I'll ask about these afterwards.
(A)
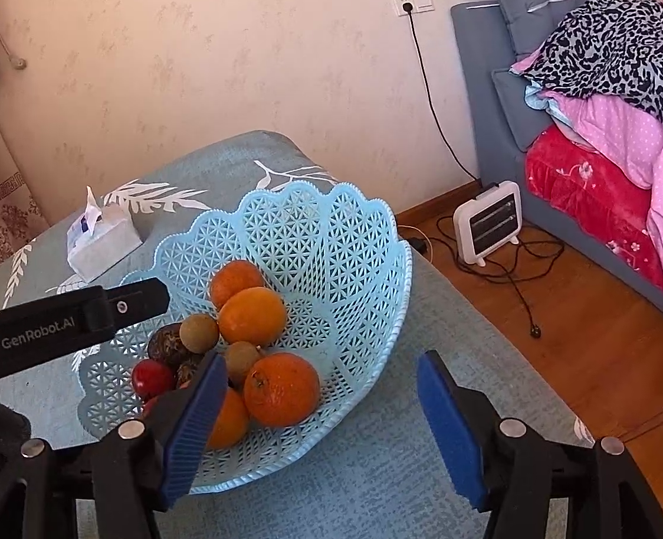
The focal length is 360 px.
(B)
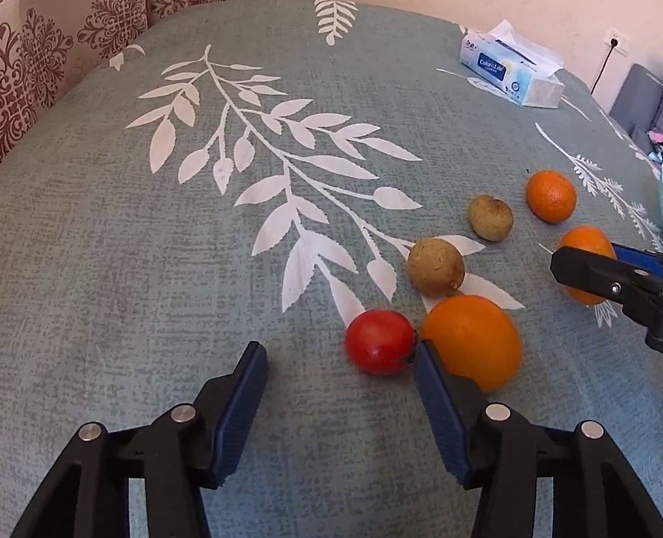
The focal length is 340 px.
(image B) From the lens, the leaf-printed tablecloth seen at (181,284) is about fourteen centimetres away.
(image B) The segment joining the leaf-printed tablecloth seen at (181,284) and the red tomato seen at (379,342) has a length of nine centimetres.
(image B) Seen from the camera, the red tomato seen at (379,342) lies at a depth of twelve centimetres.
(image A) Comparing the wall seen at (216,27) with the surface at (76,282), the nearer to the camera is the surface at (76,282).
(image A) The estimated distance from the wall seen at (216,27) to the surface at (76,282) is ninety-six centimetres.
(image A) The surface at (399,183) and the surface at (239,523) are one hundred forty-three centimetres apart.
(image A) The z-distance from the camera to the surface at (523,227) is one hundred thirty-two centimetres.
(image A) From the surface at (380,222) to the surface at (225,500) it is seventeen centimetres.
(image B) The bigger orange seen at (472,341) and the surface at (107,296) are fifteen centimetres apart.
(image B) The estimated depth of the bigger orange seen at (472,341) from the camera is eleven centimetres.
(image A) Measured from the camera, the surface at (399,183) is one hundred forty-five centimetres away.
